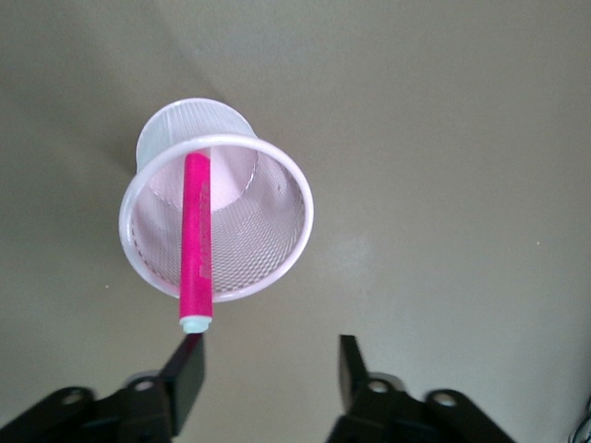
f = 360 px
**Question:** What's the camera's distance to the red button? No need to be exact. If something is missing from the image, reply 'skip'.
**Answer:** skip

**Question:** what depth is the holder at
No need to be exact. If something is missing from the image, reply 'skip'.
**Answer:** 21 centimeters

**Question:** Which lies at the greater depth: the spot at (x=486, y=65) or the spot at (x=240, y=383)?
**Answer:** The spot at (x=240, y=383)

